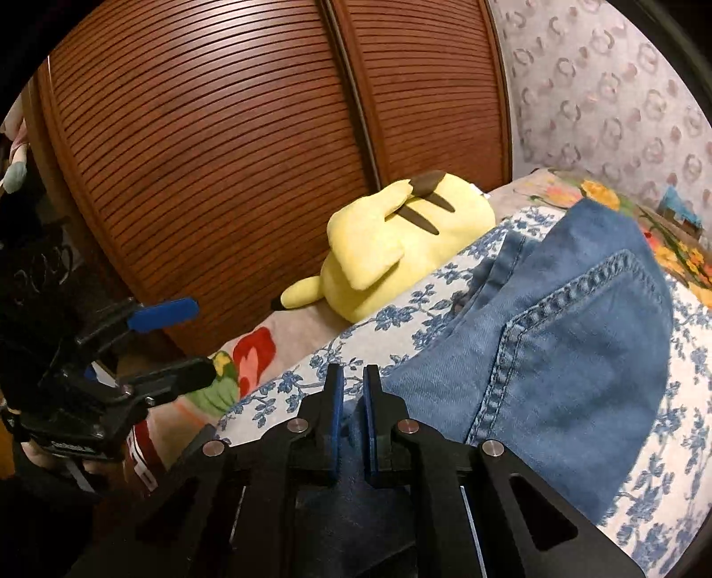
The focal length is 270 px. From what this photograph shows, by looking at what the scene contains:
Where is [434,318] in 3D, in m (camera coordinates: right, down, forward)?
(0.063, 0.011, 0.210)

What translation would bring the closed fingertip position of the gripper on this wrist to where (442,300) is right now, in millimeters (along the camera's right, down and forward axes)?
(72, -39, 92)

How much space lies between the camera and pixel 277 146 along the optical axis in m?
0.501

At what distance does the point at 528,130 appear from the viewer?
4.396 ft

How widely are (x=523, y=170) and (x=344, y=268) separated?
196.4 centimetres

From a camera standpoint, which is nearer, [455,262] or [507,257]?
[507,257]

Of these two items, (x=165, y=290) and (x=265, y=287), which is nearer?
(x=165, y=290)

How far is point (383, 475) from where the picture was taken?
7.0cm

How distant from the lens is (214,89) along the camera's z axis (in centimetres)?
36.0

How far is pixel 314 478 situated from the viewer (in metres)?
0.068

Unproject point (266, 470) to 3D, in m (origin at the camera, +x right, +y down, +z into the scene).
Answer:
(-0.023, 0.044, 0.062)

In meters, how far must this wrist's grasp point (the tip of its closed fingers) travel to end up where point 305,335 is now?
0.425

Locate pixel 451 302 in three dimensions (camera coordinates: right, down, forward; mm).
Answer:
(80, -2, 217)

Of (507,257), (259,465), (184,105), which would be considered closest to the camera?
(259,465)

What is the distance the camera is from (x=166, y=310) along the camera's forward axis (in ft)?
0.532

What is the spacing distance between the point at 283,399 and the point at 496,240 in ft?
0.823

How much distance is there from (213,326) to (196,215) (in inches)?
10.75

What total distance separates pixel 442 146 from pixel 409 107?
176mm

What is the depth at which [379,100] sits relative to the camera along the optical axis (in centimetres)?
53.0

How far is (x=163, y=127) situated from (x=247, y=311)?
1.550 ft

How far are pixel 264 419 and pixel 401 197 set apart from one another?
41.4 centimetres

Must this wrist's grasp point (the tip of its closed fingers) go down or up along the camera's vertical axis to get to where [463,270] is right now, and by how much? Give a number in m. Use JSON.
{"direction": "up", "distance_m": 0.067}

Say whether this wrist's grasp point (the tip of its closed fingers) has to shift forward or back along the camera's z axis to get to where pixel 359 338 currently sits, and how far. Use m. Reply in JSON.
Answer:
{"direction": "forward", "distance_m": 0.086}

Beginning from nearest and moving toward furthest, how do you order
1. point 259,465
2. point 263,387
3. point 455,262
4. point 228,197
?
point 259,465, point 263,387, point 455,262, point 228,197

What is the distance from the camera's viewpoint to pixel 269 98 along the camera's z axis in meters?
0.431

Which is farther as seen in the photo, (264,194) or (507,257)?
(264,194)

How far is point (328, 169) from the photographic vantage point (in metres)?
0.592
